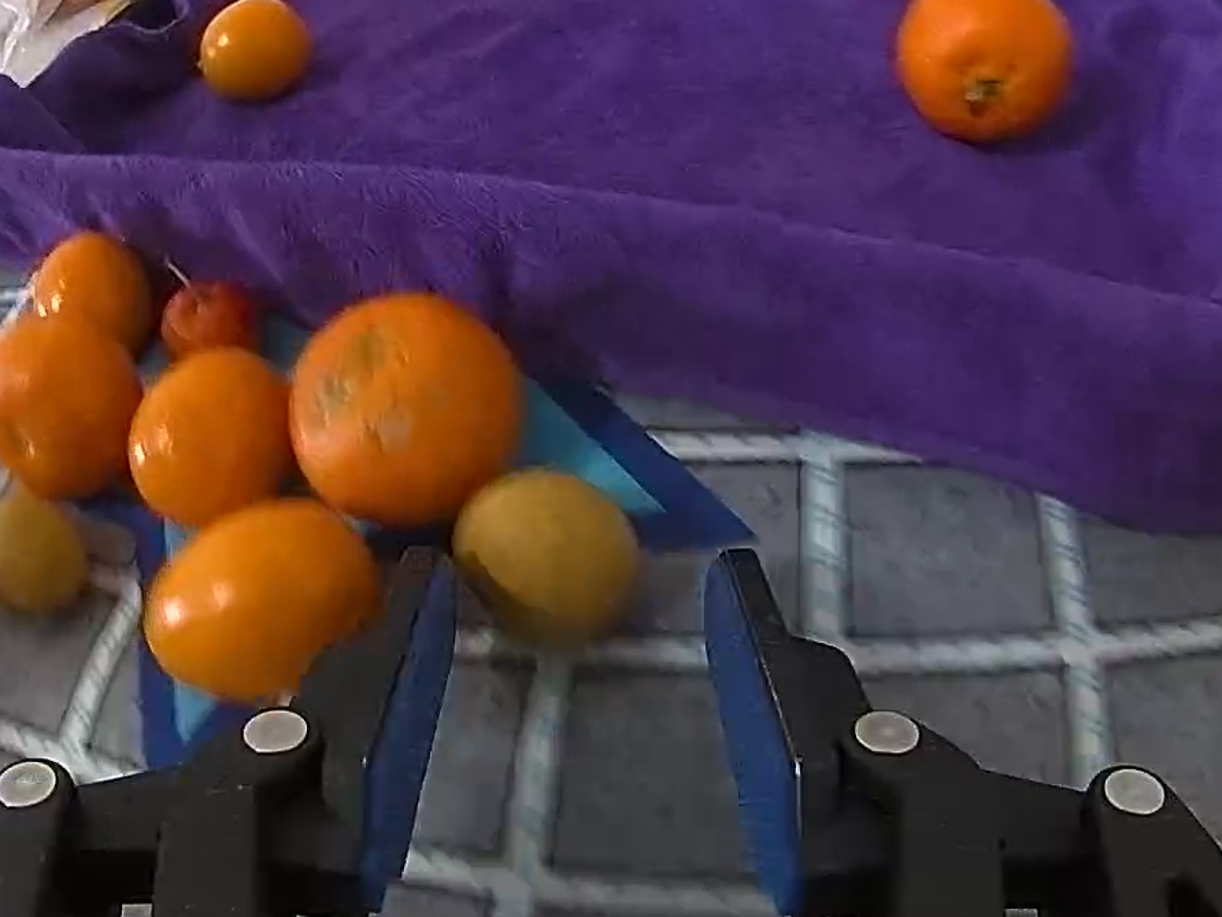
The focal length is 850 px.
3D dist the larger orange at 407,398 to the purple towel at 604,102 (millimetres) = 114
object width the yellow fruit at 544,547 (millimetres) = 24
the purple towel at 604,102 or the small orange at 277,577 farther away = purple towel
